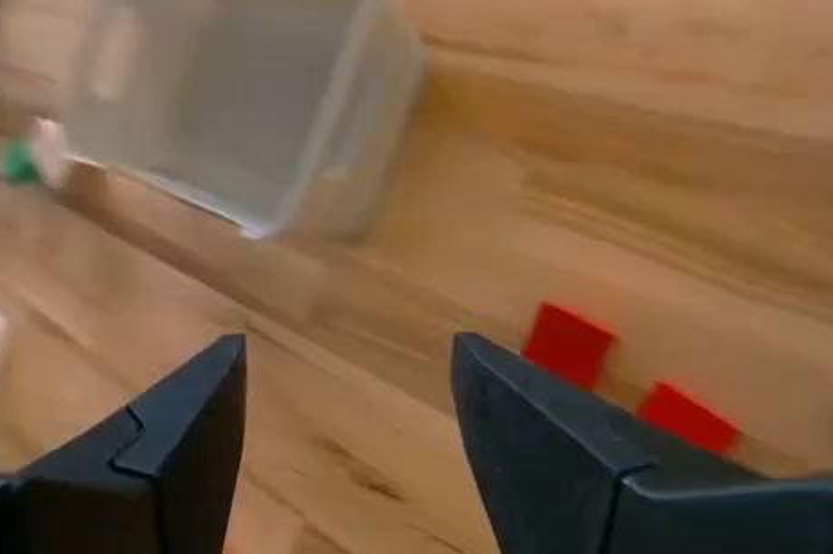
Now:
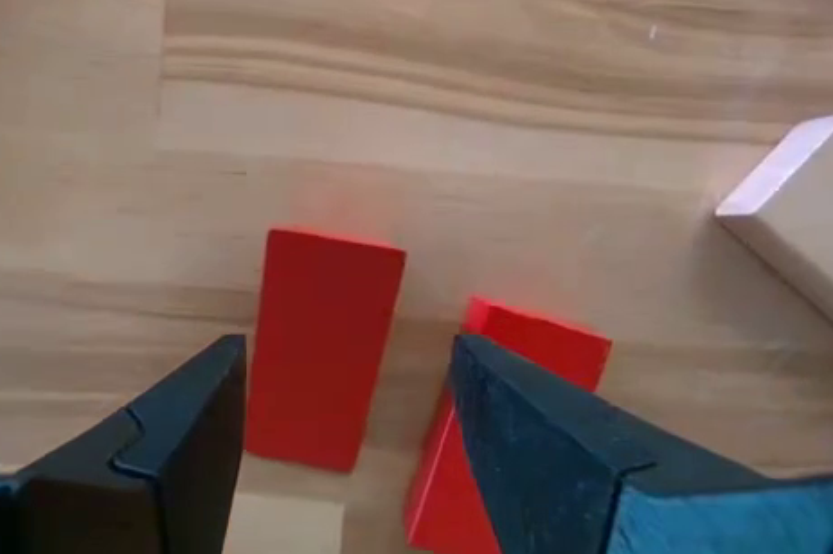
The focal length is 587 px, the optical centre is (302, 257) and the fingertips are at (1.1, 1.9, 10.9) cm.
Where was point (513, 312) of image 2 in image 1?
[680, 394]
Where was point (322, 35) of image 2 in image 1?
[604, 204]
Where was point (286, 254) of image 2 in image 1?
[548, 317]
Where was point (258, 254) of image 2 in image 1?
[533, 313]
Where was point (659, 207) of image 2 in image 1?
[820, 367]
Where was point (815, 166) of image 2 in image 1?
out of view
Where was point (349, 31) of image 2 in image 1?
[624, 206]
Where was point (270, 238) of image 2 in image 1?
[542, 307]
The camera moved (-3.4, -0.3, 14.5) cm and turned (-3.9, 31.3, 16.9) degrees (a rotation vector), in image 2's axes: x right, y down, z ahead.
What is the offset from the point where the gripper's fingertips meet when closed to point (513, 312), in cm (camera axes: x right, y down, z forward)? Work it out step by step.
In image 1: (680, 394)
Lens distortion: small
With the camera's turn undone = (680, 394) rotated by (3.9, -31.3, -16.9) degrees = (333, 280)
Disparity in x = 333 - 513 = -180 px
Pixels from centre = 333 - 302 = 31 px
Depth = (focal length × move right - pixels from centre × move ahead) / disparity = (587 × (-3.4) - 31 × 14.5) / (-180) = (-1995.8 - 449.5) / (-180) = -2445.3 / (-180) = 13.6 cm
Right of the camera = (x - centre x) × depth / focal length = (513 - 302) × 13.6 / 587 = 4.9 cm
Down from the camera = (y - centre y) × depth / focal length = (312 - 257) × 13.6 / 587 = 1.3 cm
From the fingertips = (right, down, depth) - fingertips = (4.9, 1.3, 13.6) - (1.1, 1.9, 10.9) = (3.8, -0.6, 2.7) cm
Would closing now pinch that exact spot? no
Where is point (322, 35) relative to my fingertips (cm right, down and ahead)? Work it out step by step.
In image 1: (604, 204)
Lens distortion: small
With the camera's turn undone = (604, 204) rotated by (3.9, -31.3, -16.9) degrees = (235, 138)
Disparity in y = 138 - 35 = 103 px
Pixels from centre = 138 - 257 = -119 px
Depth = (focal length × move down - pixels from centre × move ahead) / disparity = (587 × (-0.3) - (-119) × 14.5) / 103 = (-176.1 - (-1725.5)) / 103 = 1549.4 / 103 = 15.0 cm
Right of the camera = (x - centre x) × depth / focal length = (322 - 302) × 15.0 / 587 = 0.5 cm
Down from the camera = (y - centre y) × depth / focal length = (35 - 257) × 15.0 / 587 = -5.7 cm
From the fingertips = (right, down, depth) - fingertips = (0.5, -5.7, 15.0) - (1.1, 1.9, 10.9) = (-0.6, -7.6, 4.1) cm
Would closing now pinch that exact spot? no
